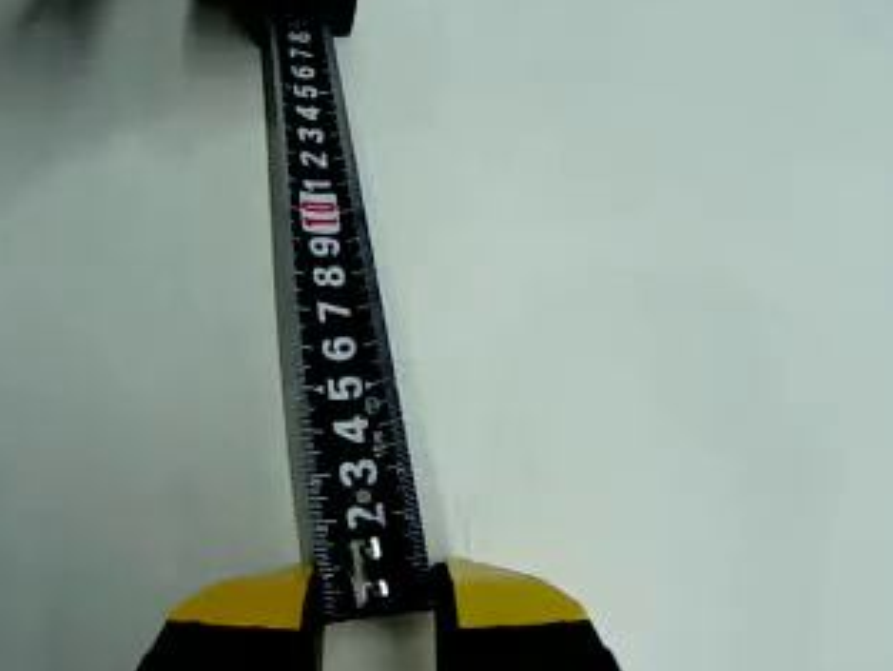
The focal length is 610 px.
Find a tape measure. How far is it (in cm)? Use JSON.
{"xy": [366, 535], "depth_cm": 11.7}
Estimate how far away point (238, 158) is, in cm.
18.5
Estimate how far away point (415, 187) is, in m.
0.176
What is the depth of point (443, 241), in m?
0.167
